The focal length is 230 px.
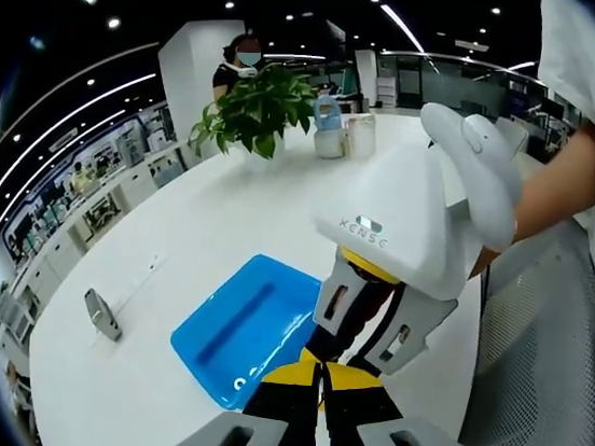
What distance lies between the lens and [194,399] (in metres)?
0.19

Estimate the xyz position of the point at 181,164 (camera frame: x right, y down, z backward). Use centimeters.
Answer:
(-188.0, -98.2, -324.0)

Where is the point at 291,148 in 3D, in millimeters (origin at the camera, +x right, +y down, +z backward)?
(-28, -301, -874)

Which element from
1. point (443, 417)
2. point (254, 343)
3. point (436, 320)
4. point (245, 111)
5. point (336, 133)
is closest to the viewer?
point (436, 320)

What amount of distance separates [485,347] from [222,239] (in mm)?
478

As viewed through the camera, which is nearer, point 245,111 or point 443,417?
point 443,417

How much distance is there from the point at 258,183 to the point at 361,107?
5.298 ft

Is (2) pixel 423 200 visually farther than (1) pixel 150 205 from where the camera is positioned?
No

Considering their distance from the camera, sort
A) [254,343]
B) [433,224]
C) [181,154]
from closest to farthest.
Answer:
1. [433,224]
2. [254,343]
3. [181,154]

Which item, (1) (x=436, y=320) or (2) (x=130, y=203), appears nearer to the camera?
(1) (x=436, y=320)

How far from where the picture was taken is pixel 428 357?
0.596 feet

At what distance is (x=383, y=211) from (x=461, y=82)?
5.66 m

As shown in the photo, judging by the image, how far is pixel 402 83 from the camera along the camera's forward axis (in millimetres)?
4028

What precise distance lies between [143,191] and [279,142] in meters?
2.15

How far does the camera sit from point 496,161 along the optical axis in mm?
46

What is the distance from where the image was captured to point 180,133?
2.80 meters

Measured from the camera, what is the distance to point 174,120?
2.70 m

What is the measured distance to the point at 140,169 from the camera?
79.92 inches

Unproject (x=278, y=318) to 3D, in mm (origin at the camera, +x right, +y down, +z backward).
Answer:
(-26, 120, -269)

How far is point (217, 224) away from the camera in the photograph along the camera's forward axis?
0.50 m

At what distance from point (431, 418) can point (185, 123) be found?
3.45m

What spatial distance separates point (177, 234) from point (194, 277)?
7.83 inches

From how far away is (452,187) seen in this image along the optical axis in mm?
60
